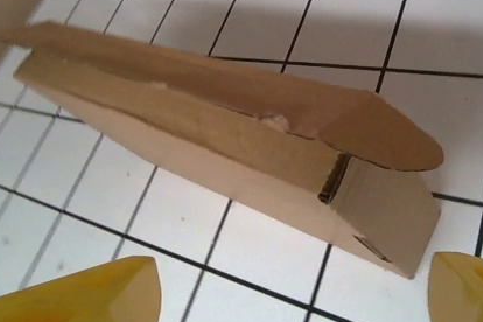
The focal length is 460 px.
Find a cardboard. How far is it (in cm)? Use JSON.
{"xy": [323, 156], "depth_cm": 19.3}
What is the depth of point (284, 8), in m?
0.486
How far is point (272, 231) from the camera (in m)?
0.366
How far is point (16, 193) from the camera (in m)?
0.530
